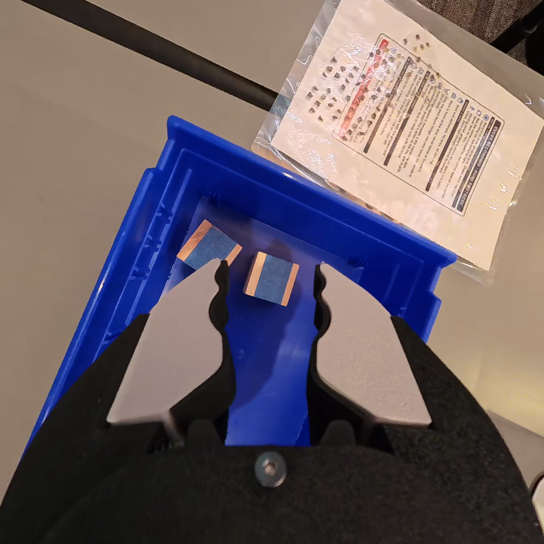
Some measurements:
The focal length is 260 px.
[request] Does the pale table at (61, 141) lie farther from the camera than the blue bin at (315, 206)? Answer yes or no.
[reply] Yes
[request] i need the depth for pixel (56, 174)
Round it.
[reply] 24 centimetres
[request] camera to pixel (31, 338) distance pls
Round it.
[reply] 23 centimetres
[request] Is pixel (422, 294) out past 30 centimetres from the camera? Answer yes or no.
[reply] No
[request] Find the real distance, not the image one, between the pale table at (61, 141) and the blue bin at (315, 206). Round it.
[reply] 23 centimetres
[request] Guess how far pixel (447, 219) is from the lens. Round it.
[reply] 30 centimetres
